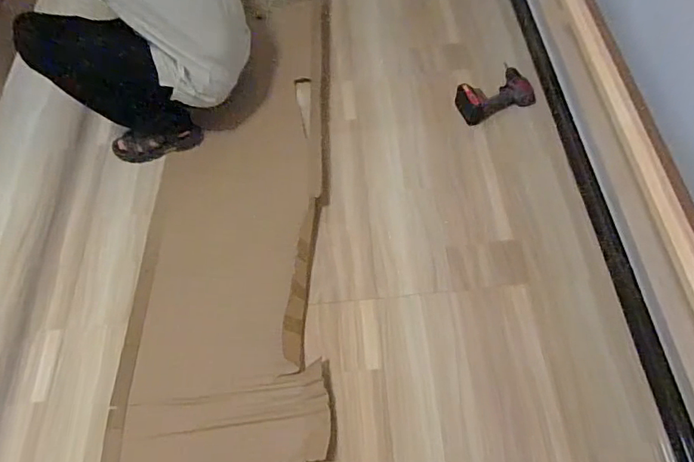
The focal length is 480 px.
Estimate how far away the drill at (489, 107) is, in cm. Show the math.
Edge pixels: (456, 108), (530, 82)
Real size ≈ 26.1 cm
Size in pixels = sqrt((530 - 456)^2 + (108 - 82)^2) = 78 px
Distance from the camera = focal length * real size / size in pixels = 480 * 26.1 / 78 = 160.6 cm
